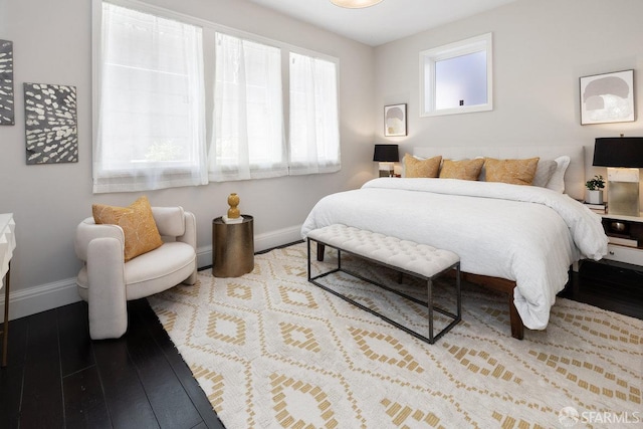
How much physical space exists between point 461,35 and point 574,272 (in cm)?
297

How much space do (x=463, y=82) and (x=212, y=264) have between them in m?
3.82

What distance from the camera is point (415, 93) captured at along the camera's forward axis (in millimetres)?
4543

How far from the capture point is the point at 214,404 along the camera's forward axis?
4.83 feet

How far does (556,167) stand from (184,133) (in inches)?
141

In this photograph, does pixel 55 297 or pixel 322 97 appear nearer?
pixel 55 297

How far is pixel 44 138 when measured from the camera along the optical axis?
2299 mm

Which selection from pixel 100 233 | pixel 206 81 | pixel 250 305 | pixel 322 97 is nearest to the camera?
pixel 100 233

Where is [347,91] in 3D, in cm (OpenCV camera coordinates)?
(36, -173, 459)

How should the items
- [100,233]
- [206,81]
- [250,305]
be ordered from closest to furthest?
[100,233]
[250,305]
[206,81]

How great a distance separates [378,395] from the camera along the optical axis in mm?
1521

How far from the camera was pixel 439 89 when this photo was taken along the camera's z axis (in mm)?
4531

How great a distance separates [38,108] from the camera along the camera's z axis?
2.26 meters

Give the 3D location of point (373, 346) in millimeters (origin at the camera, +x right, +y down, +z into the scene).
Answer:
(302, 769, 1904)

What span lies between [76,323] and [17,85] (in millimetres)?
1648

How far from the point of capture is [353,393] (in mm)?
1535

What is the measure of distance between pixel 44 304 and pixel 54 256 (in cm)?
35

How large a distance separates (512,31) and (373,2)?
6.85 ft

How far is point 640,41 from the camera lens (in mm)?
2920

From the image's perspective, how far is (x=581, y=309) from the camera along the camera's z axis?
226 centimetres

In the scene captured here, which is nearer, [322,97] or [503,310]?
[503,310]

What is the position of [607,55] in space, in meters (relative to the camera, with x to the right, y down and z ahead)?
(2.70, -1.50, 3.08)

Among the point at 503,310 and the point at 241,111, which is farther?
the point at 241,111
